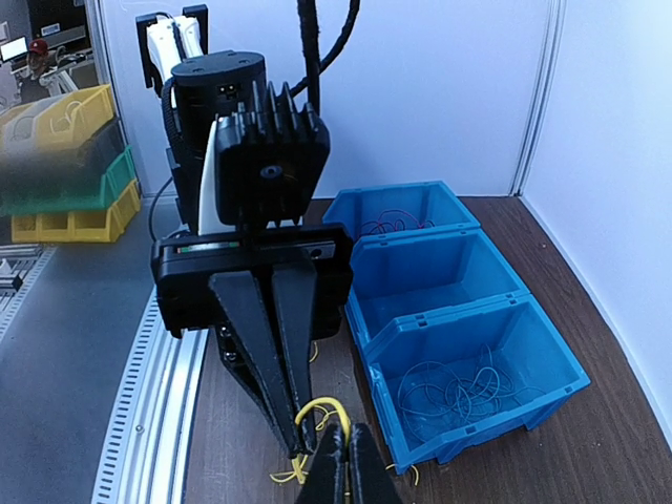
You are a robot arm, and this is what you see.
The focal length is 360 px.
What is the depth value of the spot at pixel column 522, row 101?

29.6in, roughly.

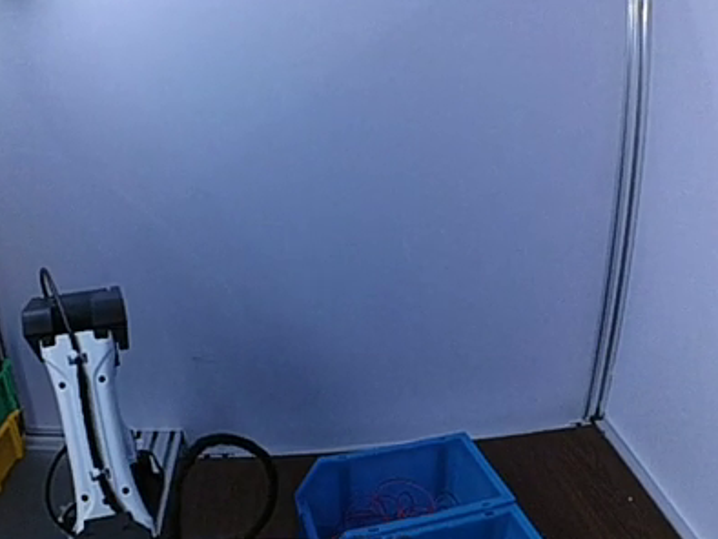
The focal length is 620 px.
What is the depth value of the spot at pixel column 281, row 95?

32.1in, roughly.

